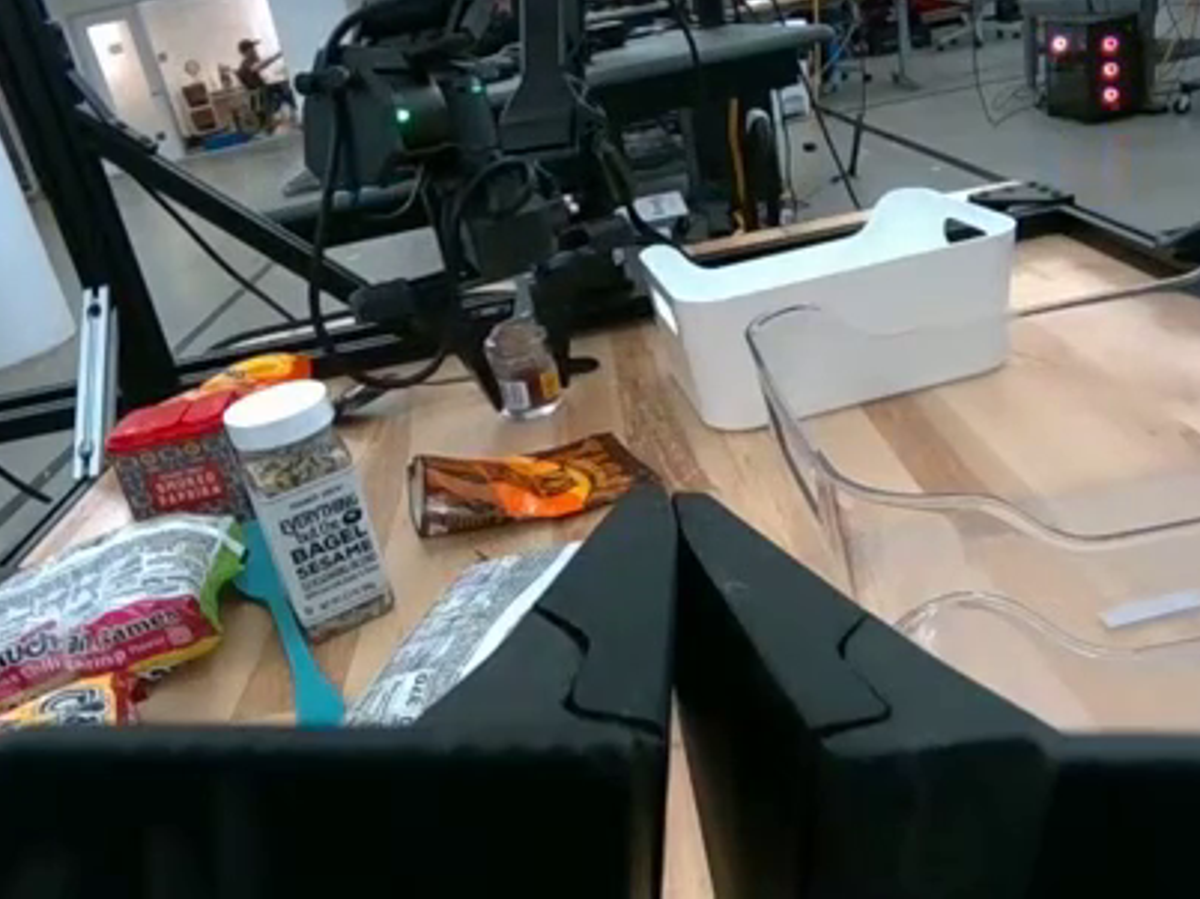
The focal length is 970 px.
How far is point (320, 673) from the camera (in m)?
0.410
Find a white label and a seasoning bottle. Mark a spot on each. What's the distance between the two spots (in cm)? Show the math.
White label: at (314, 521), depth ≈ 42.2 cm
Seasoning bottle: at (279, 422), depth ≈ 40.1 cm
Gap across the image ≈ 4.5 cm
Depth gap = 42.2 - 40.1 = 2.1 cm
Straight-line distance = sqrt(gap across the image^2 + depth gap^2) = sqrt(4.5^2 + 2.1^2) = 5.0 cm
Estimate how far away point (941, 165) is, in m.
3.782
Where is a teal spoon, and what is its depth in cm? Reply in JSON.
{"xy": [314, 694], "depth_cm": 39.6}
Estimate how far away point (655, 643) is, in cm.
6.8
